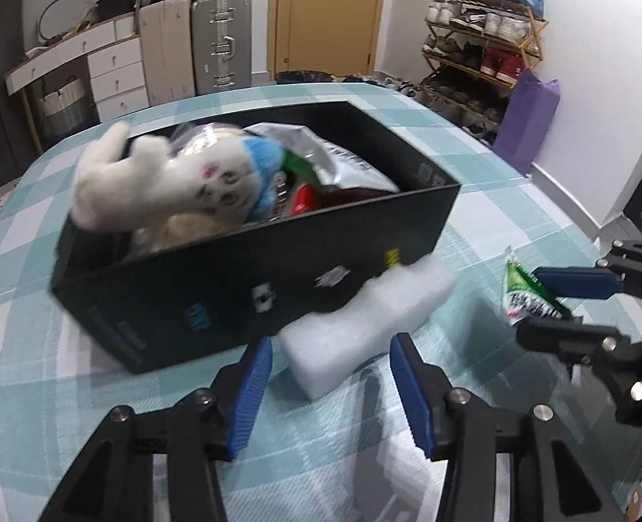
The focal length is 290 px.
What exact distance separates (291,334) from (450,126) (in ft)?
1.34

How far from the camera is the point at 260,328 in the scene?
13.6 centimetres

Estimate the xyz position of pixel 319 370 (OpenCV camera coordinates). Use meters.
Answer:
(-0.001, 0.044, 0.113)

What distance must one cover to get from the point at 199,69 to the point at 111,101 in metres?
0.58

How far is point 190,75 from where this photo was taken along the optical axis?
134.8cm

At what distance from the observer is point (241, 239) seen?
0.09m

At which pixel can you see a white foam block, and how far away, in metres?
[362,324], 0.126 metres

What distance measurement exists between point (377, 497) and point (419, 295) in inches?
3.85

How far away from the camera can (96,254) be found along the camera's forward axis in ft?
0.35

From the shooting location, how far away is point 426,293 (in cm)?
13.7

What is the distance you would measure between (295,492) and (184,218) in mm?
125

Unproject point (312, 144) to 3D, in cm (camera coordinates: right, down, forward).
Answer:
(-0.5, -5.6, 13.3)

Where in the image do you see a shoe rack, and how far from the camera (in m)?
(481, 56), 1.029 m

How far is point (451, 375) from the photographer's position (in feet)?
0.45

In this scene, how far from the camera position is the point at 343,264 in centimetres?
12.7

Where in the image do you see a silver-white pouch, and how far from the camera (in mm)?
(334, 156), 123 mm

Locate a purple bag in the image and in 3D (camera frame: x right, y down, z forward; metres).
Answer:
(529, 118), at (0.884, -0.614, 0.907)

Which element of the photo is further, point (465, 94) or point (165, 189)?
point (465, 94)

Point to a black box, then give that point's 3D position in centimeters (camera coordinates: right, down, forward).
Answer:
[248, 290], at (-2.9, 1.2, 11.3)

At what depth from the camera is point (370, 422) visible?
11.9cm

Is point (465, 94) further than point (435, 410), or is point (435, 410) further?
point (465, 94)

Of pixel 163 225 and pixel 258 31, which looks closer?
pixel 163 225

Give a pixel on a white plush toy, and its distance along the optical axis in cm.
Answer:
(157, 180), 9.4 cm
